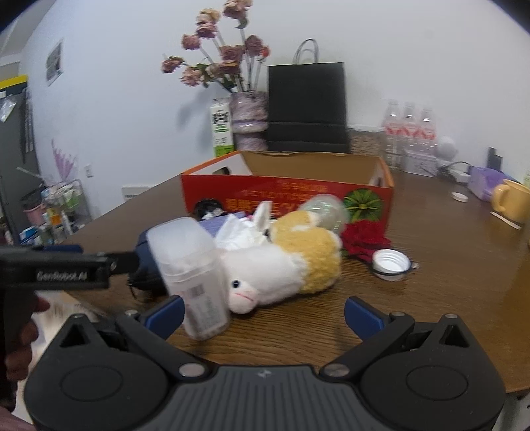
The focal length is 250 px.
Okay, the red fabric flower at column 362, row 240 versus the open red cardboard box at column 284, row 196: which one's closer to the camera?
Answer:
The red fabric flower
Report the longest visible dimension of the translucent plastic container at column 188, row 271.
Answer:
~10.2 centimeters
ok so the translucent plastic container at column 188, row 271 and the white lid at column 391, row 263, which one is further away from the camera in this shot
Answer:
The white lid
